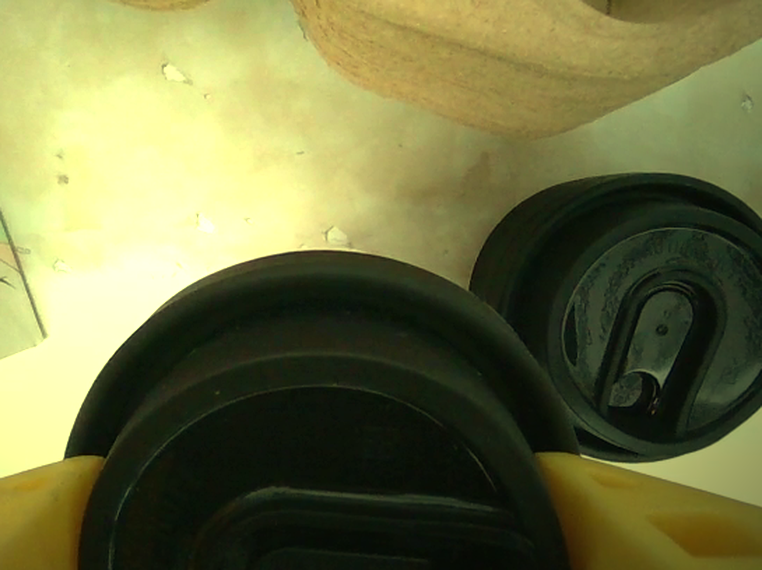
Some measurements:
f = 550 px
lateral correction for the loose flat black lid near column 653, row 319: right
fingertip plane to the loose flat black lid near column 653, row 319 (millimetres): 64
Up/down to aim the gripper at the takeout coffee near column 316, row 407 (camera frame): up
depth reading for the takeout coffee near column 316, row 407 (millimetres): 74
